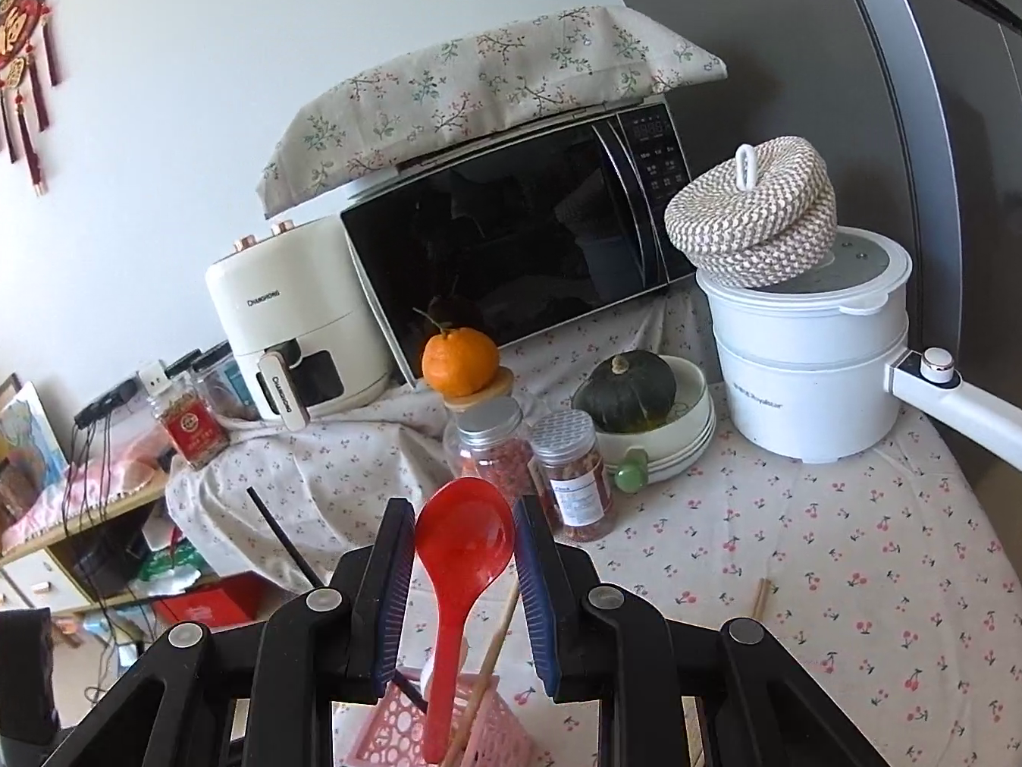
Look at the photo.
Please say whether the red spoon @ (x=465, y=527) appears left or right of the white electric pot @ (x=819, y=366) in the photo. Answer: left
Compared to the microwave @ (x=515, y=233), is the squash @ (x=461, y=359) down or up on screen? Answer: down
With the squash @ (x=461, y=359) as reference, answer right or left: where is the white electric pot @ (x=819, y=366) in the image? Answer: right
